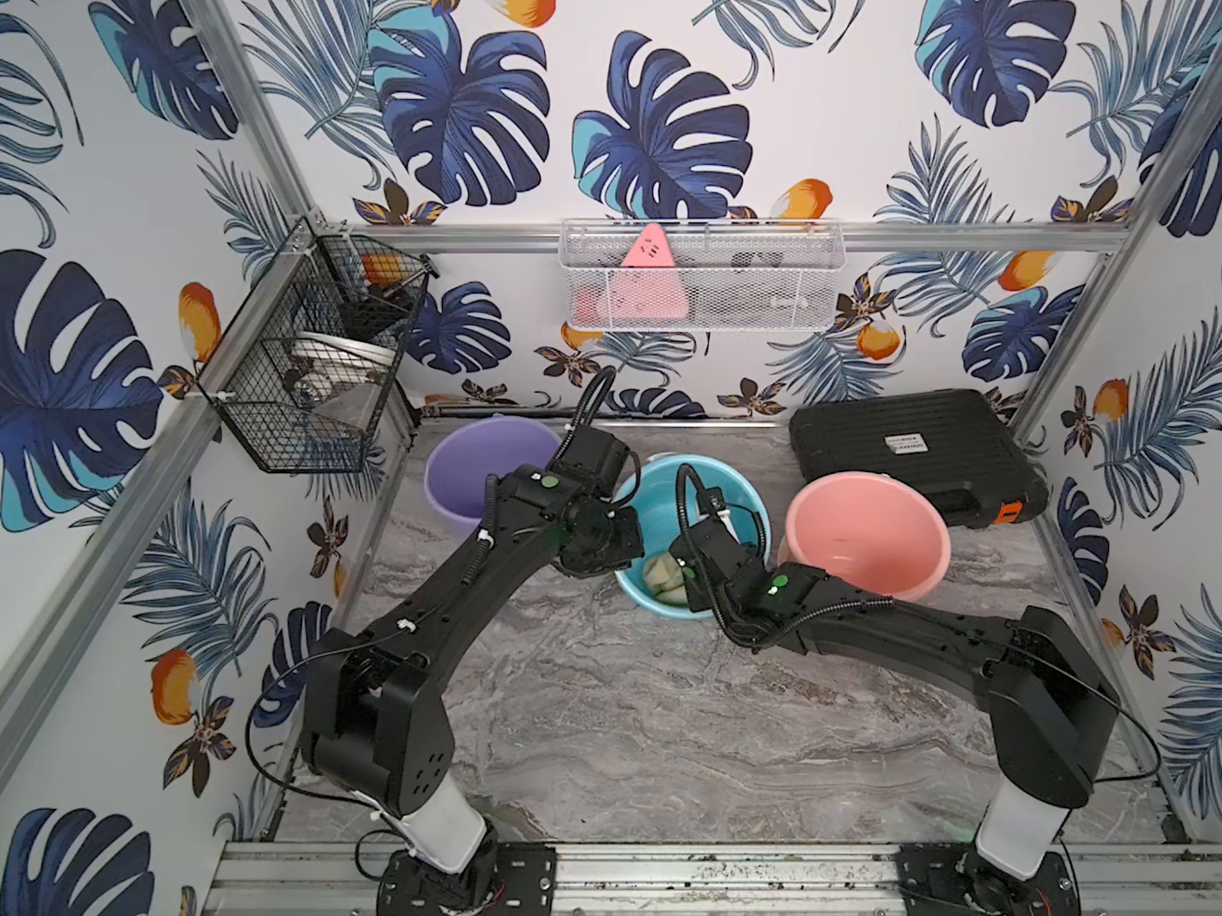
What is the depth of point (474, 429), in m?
0.989
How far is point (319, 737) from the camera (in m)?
0.471
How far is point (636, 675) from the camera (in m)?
0.928
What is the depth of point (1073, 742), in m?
0.468
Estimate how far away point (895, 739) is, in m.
0.875
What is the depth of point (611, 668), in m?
0.936
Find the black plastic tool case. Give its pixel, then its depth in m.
(960, 447), 1.115 m
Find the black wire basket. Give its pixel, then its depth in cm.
(305, 377), 85.0 cm
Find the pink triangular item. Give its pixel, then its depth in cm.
(648, 287), 89.0 cm
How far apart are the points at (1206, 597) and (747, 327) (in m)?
0.694
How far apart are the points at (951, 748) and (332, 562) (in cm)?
96.9
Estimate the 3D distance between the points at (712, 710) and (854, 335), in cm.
66.7
